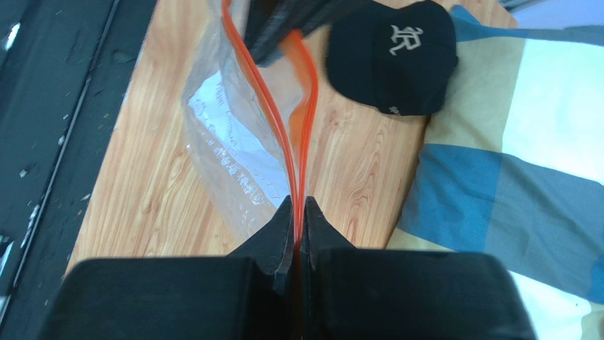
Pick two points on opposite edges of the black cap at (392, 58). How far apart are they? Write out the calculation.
True span: about 20.6 cm
Edge pixels: (325, 60), (457, 57)
Span in the image = sqrt((457 - 325)^2 + (60 - 57)^2) = 132 px
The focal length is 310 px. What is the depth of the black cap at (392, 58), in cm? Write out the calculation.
Distance = focal length * true span / span in the image = 310 * 20.6 / 132 = 48.4 cm
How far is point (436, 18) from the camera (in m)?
0.444
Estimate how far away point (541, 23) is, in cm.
69.6
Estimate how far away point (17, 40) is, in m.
0.287
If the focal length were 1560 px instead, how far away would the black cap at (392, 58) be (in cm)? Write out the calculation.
Distance = focal length * true span / span in the image = 1560 * 20.6 / 132 = 243.5 cm
